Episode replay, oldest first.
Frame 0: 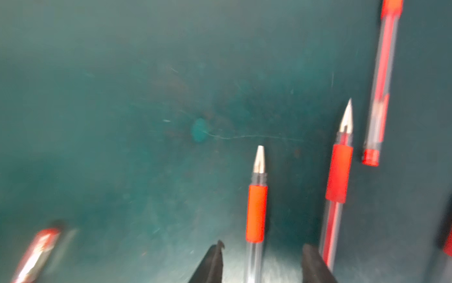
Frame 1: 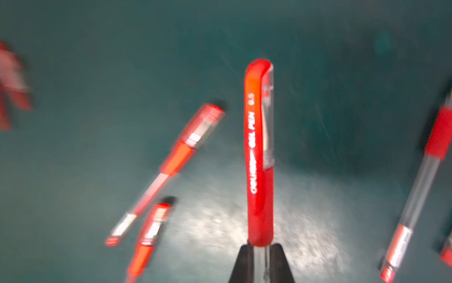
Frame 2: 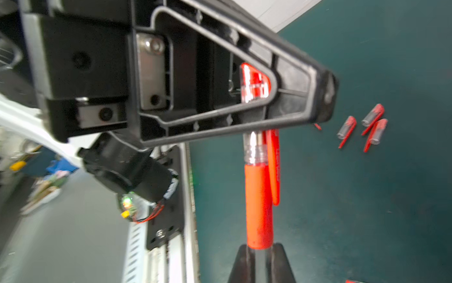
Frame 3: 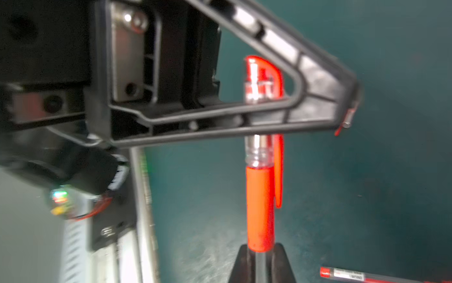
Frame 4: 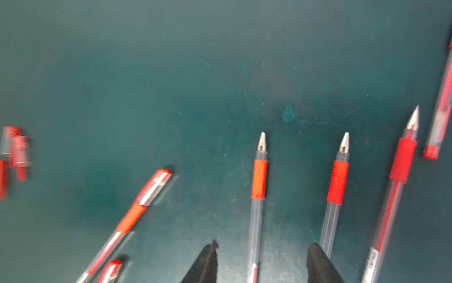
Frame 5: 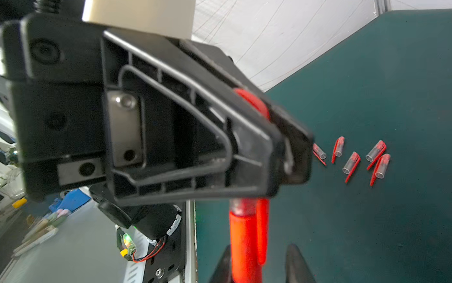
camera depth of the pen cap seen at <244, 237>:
69 millimetres.
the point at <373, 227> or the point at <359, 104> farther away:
The point at <359, 104>.
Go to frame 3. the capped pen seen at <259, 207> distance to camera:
83 millimetres.
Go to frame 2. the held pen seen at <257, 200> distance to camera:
84 millimetres.
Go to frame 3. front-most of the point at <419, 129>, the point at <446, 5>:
The point at <419, 129>.
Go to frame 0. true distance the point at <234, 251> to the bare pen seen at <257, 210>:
30 millimetres.
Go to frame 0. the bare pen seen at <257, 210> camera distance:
128 millimetres.
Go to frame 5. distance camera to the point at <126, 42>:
88 millimetres.
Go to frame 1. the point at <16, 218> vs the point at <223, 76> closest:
The point at <223, 76>.
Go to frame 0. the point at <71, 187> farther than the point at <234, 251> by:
46 millimetres.
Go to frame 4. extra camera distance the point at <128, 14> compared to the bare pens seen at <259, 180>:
112 millimetres.
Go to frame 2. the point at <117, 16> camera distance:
94 millimetres.
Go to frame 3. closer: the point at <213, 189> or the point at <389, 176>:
The point at <389, 176>.
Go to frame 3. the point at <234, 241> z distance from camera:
257 millimetres.
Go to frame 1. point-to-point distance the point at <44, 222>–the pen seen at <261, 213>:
254 millimetres.
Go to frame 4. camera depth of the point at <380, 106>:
160 millimetres.
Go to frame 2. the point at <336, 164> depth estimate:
276 millimetres.
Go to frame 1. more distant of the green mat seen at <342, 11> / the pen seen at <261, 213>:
The green mat.
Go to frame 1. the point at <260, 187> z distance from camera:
87 millimetres.
